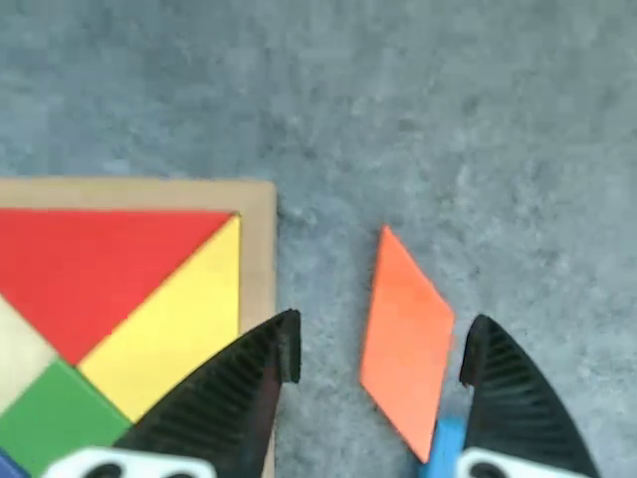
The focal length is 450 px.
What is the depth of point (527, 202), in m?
0.146
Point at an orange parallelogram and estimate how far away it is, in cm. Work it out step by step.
Pixel: (407, 344)
Edges: (364, 338), (449, 350)
Size in pixels = √((449 − 364)² + (350 − 338)²) = 86 px
True size ≈ 2.7 cm
Depth = focal length × true size ÷ size in pixels = 450 × 2.7 ÷ 86 = 14.1 cm
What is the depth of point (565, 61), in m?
0.144
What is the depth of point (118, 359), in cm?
14.0
